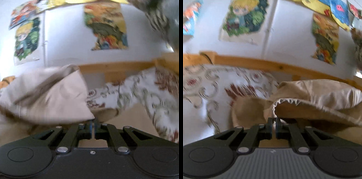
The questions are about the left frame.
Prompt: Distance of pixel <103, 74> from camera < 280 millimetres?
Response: no

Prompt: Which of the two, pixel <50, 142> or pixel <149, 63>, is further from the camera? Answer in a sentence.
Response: Pixel <149, 63> is deeper.

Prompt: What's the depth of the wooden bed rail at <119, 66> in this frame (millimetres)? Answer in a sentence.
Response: The wooden bed rail at <119, 66> sits about 565 millimetres away.

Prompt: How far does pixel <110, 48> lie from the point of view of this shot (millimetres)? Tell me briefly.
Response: Approximately 610 millimetres.

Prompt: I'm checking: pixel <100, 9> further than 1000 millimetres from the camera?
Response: no

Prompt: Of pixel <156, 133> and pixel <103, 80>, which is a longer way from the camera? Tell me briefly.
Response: Pixel <103, 80>, I'd say.

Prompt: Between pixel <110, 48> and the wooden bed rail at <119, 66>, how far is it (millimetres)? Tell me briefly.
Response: Approximately 143 millimetres.

